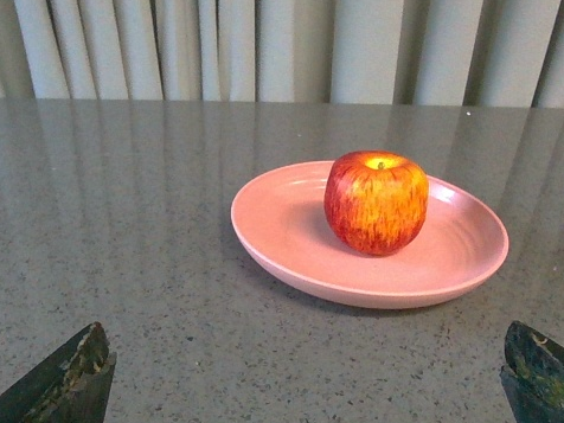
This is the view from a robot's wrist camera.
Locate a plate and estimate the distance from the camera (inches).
(x=287, y=224), 14.7 inches
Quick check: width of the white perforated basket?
Not in frame
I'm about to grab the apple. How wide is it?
Roughly 2.7 inches
